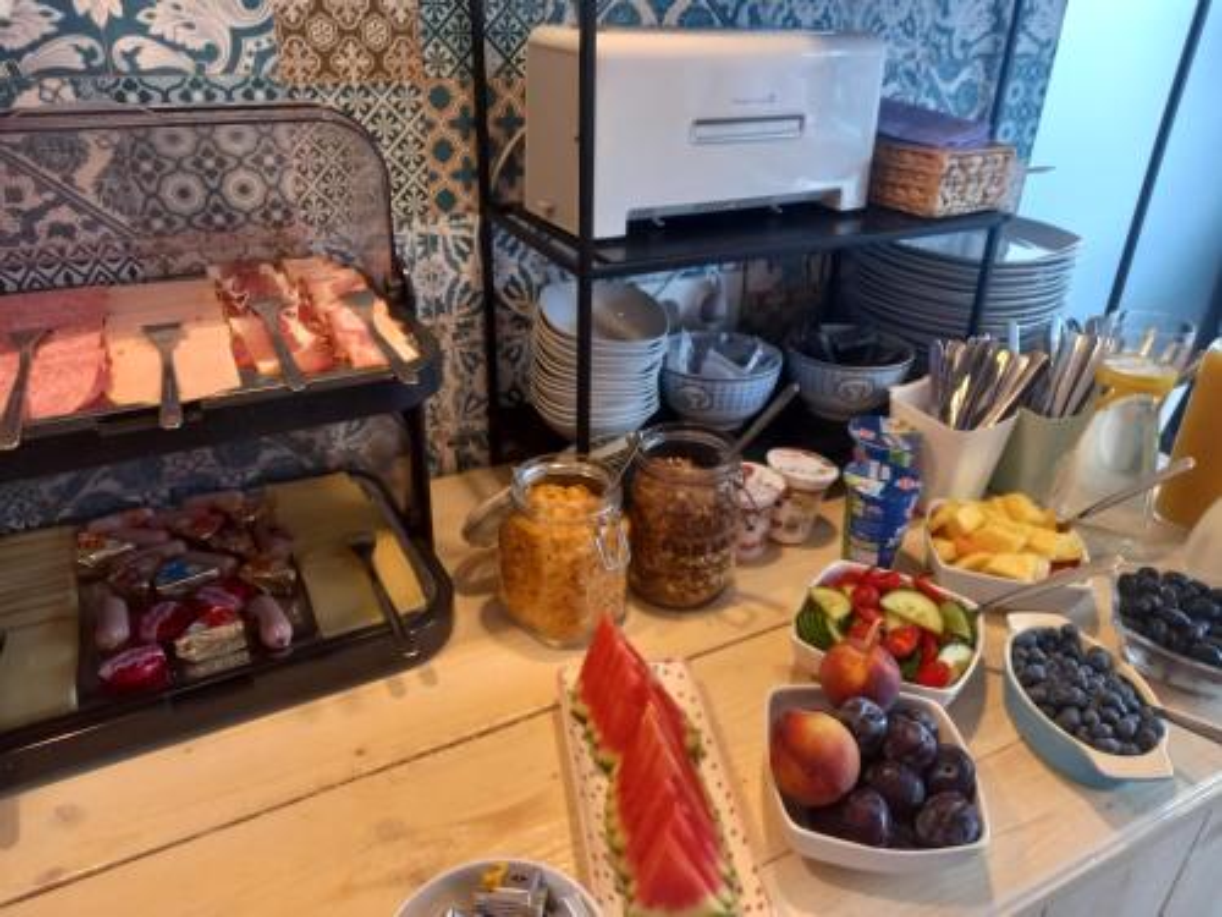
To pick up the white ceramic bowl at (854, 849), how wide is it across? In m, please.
0.167
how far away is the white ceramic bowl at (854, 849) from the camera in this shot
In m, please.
0.897
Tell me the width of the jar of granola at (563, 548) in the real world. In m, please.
0.106
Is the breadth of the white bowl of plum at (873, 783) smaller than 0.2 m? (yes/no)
yes
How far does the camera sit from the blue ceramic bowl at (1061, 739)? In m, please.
0.999
